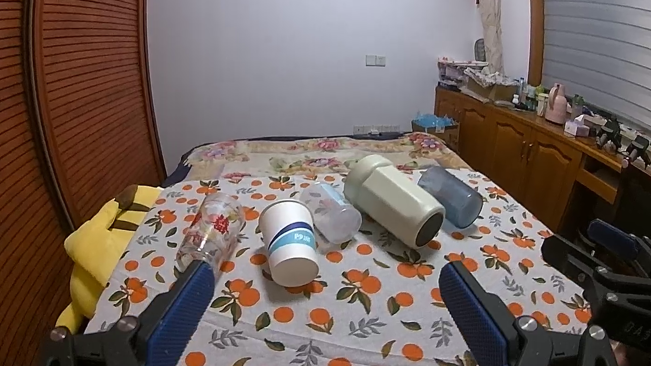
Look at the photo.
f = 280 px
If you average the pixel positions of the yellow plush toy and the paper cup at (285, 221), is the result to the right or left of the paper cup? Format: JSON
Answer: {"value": "left"}
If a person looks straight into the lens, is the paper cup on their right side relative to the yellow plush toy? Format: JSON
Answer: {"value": "no"}
